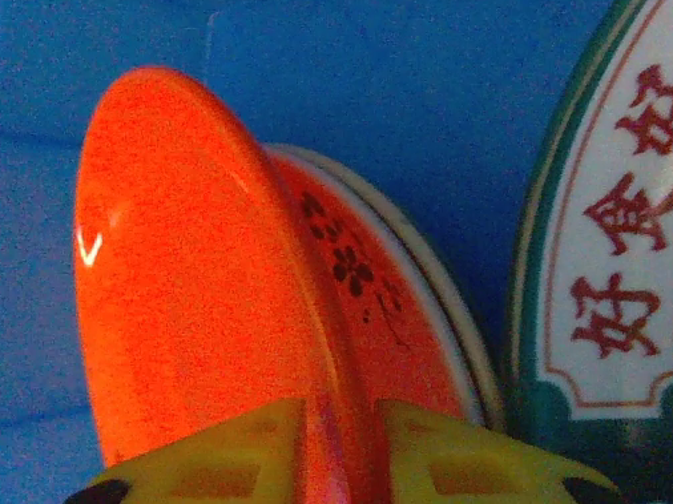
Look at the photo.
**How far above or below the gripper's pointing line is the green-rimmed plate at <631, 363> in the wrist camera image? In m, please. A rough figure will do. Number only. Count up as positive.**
0.02

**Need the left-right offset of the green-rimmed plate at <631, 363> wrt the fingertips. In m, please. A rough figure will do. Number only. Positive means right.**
0.04

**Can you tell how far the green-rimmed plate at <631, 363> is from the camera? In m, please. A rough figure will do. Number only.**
0.08

